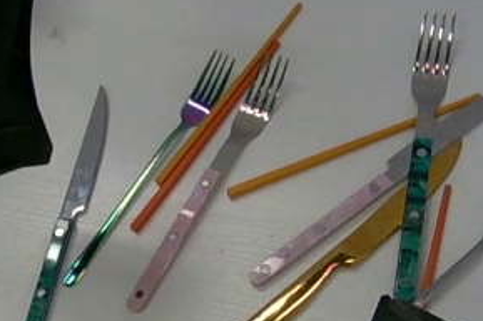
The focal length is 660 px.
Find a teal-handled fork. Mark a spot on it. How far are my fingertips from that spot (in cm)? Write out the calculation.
Where the fingertips would meet: pixel (171, 312), depth ≈ 14.9 cm
Teal-handled fork: pixel (216, 72), depth ≈ 51.0 cm
Ahead = object depth - fingertip depth = 51.0 - 14.9 = 36.1 cm
Right of the fingertips ≈ 3.5 cm
Down from the fingertips ≈ -13.4 cm
Distance = sqrt(ahead^2 + right^2 + down^2) = sqrt(36.1^2 + 3.5^2 + (-13.4)^2) = 38.7 cm
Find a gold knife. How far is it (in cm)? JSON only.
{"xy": [353, 251], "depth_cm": 42.3}
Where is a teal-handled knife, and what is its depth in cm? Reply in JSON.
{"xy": [82, 184], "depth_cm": 49.8}
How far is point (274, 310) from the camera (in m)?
0.421
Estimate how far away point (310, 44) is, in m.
0.502
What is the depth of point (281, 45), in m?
0.508
